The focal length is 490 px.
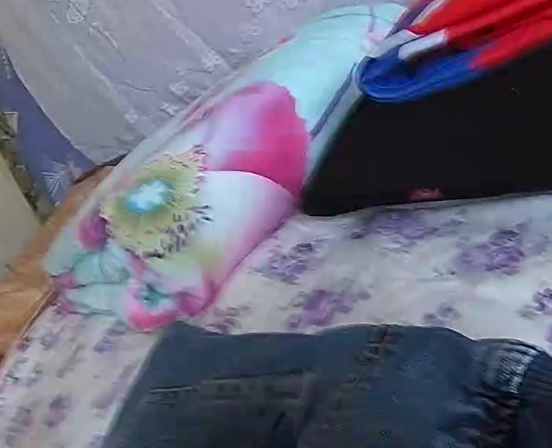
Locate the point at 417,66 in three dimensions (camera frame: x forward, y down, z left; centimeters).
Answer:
(27.2, -9.5, -7.8)

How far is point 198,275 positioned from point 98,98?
78.3 centimetres

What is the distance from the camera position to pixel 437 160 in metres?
0.266

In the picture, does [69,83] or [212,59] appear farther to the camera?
[69,83]

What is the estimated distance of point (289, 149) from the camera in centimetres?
38.0

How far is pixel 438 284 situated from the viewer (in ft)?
0.793

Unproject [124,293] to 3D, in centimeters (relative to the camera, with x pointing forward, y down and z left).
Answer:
(32.3, 4.3, 10.4)

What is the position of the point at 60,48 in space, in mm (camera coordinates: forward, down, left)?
(930, -374, 473)

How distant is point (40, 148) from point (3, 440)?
111.7cm

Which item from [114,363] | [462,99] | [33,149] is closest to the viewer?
[462,99]

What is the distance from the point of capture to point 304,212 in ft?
1.218

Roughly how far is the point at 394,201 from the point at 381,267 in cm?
4.0

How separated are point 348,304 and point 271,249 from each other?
4.02 inches

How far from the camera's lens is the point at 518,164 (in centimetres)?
22.6

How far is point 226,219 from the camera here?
33.7cm

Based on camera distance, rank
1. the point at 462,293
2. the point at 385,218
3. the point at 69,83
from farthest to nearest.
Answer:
the point at 69,83 → the point at 385,218 → the point at 462,293

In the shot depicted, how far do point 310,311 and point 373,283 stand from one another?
0.138 feet

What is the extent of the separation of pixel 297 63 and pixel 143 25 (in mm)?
451

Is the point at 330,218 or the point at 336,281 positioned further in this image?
the point at 330,218

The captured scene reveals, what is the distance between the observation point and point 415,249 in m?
0.282

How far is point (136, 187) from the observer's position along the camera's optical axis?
352mm

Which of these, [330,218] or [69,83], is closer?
[330,218]

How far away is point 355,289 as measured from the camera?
0.285 m
